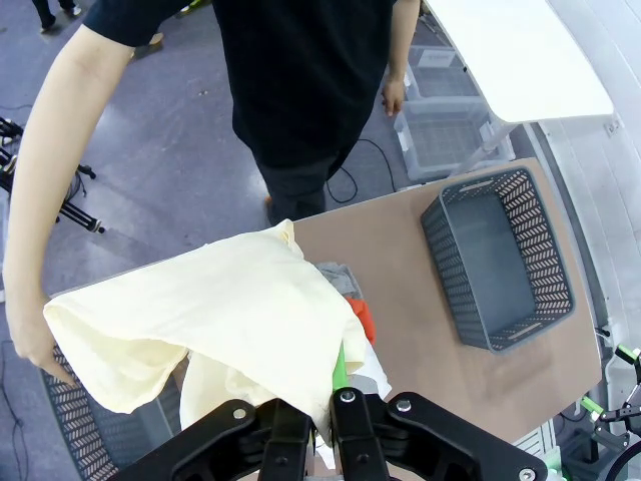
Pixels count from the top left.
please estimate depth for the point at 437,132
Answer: 1671mm
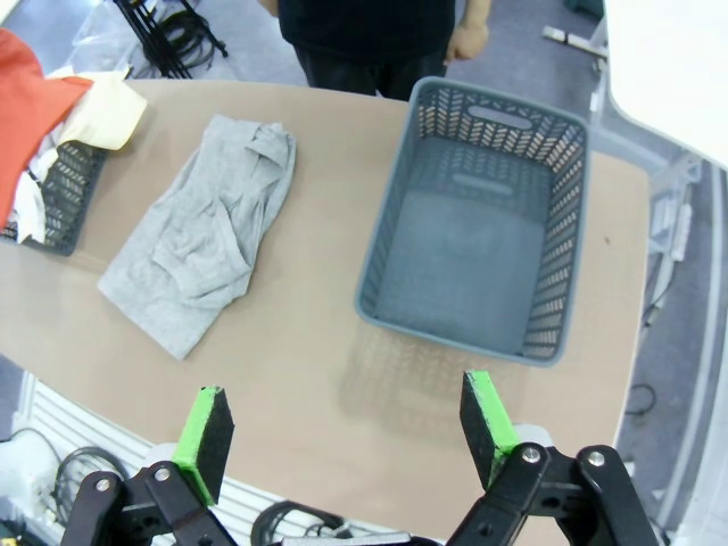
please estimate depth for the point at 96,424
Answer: 679mm
